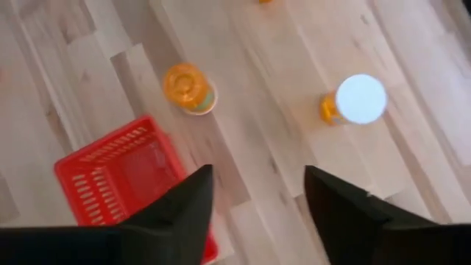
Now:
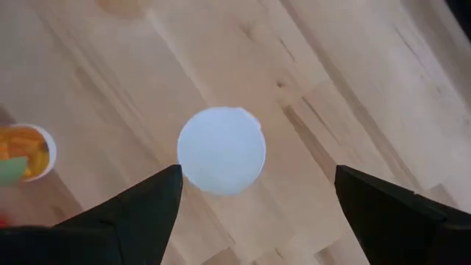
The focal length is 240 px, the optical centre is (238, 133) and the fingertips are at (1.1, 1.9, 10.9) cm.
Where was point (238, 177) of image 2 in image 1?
[371, 114]
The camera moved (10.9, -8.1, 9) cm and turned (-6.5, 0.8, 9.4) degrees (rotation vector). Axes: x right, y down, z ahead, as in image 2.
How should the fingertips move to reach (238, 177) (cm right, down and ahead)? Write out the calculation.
Same point in image 1: (371, 114)
Lens distortion: small
With the camera's turn undone = (371, 114) rotated by (6.5, -0.8, -9.4) degrees = (362, 65)
Parallax in x = 362 - 238 = 124 px
Pixels from centre = 362 - 238 = 124 px
Depth = (focal length · move right - pixels from centre · move ahead) / parallax = (240 · 10.9 - 124 · 9) / 124 = (2616 - 1116) / 124 = 1500 / 124 = 12.1 cm
Right of the camera = (x - centre x) · depth / focal length = (238 - 238) · 12.1 / 240 = 0.0 cm
Down from the camera = (y - centre y) · depth / focal length = (177 - 133) · 12.1 / 240 = 2.2 cm
From the fingertips = (right, down, depth) - fingertips = (0.0, 2.2, 12.1) - (1.1, 1.9, 10.9) = (-1.1, 0.3, 1.2) cm
Would the fingertips close on that exact spot? maybe
